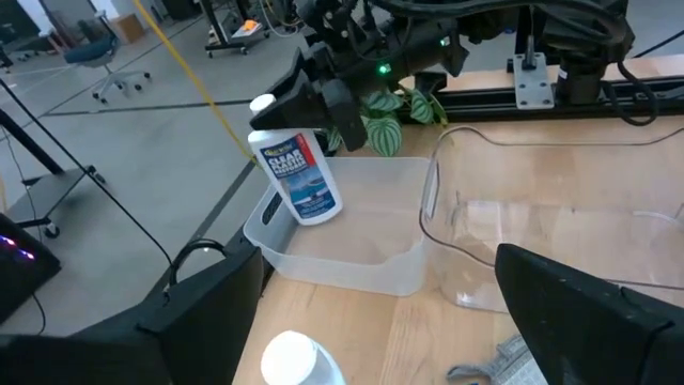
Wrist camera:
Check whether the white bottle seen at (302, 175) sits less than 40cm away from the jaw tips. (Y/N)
Y.
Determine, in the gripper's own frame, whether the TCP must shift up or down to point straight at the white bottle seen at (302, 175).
Down.
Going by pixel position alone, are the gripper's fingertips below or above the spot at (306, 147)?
Below.
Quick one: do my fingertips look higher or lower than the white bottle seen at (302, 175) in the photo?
Lower.
